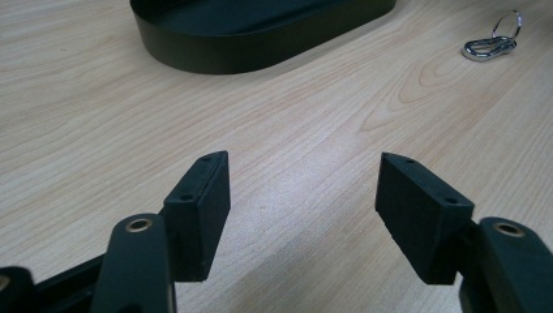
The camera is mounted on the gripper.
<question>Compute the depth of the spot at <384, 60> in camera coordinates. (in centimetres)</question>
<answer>23.7 cm</answer>
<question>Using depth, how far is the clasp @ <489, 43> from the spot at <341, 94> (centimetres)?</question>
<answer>15.7 cm</answer>
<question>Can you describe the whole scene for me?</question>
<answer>Two black gripper fingers reach in from the bottom of the view, with an empty gap between them. Below them is a pale surface with a wood-grain pattern. A dark, rounded tray is partly visible at the top, and a silver clip with a ring lies at the upper right.</answer>
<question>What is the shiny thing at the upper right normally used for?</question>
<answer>Clipping things together, such as keys</answer>
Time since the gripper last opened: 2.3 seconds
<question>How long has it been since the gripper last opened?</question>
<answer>It has been 2.3 seconds.</answer>
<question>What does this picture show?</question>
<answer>It shows a black gripper's two open fingers over a wood-grain surface, with a dark tray and a small metal clip further back.</answer>
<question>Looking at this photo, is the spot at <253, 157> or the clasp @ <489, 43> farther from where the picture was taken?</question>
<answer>the clasp @ <489, 43></answer>
